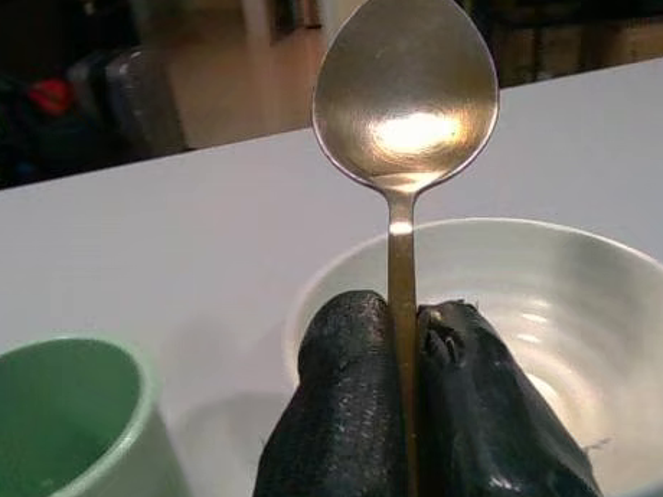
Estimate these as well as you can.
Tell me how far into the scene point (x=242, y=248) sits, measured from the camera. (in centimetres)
41.2 centimetres
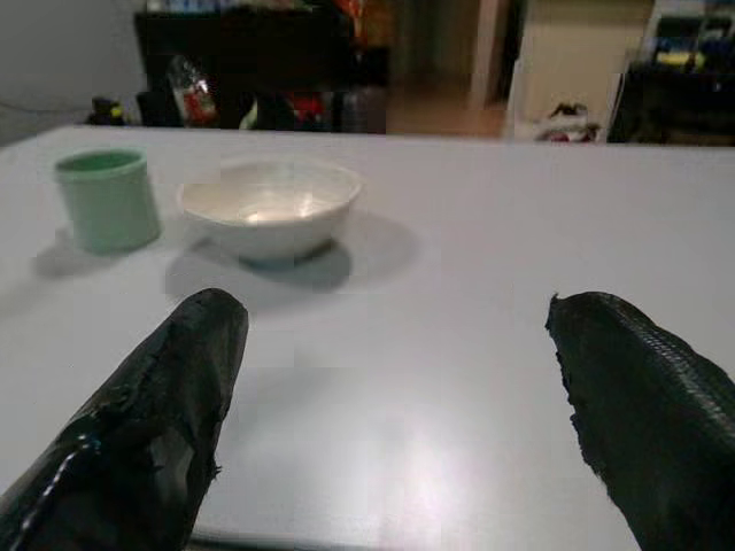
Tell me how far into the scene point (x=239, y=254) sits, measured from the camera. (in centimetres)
38.3 centimetres
